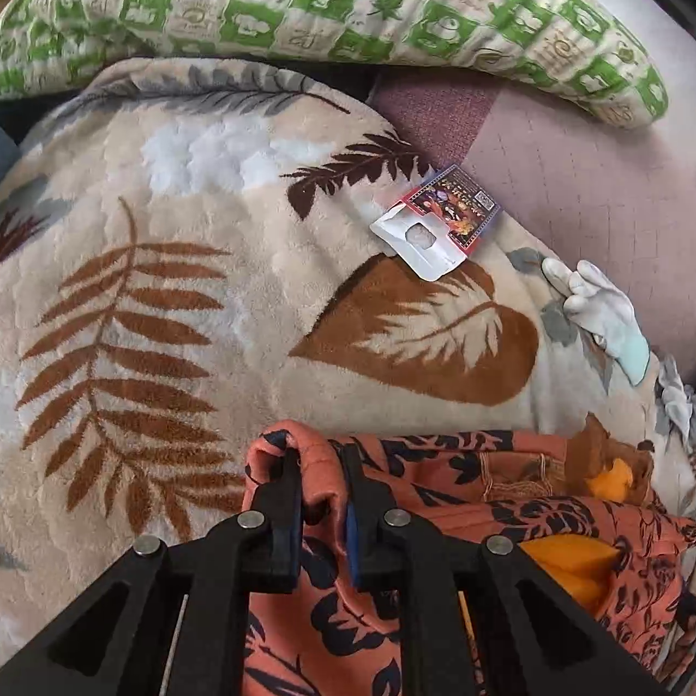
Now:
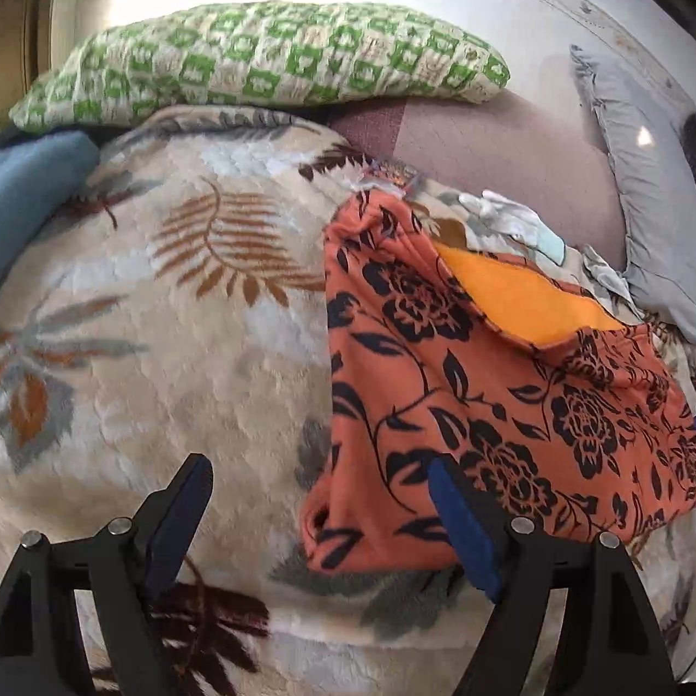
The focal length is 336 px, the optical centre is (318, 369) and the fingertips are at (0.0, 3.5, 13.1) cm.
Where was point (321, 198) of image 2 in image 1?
[308, 260]
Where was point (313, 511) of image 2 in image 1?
out of view
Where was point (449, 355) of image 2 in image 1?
[390, 664]
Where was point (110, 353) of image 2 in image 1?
out of view
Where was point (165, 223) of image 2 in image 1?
[46, 317]
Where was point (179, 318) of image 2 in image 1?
[51, 537]
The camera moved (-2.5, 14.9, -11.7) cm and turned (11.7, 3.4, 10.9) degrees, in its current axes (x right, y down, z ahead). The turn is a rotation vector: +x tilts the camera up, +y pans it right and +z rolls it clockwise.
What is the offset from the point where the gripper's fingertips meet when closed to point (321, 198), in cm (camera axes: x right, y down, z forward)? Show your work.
In image 1: (308, 260)
Lens distortion: too large to triangulate
Depth by eye ≈ 30.2 cm
Right of the camera ≈ 0.3 cm
Down from the camera ≈ -17.0 cm
Offset = (right, down, depth) − fingertips = (0.3, -17.0, 30.2) − (0.0, 3.5, 13.1) = (0.3, -20.5, 17.1) cm
Is that point where the fingertips would close? no
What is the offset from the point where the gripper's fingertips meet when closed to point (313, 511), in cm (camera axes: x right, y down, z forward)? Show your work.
In image 1: out of view, so can't triangulate
Depth by eye ≈ 14.0 cm
Right of the camera ≈ -0.2 cm
Down from the camera ≈ 6.3 cm
Offset = (right, down, depth) − fingertips = (-0.2, 6.3, 14.0) − (0.0, 3.5, 13.1) = (-0.2, 2.8, 0.9) cm
Is that point where the fingertips would close? no
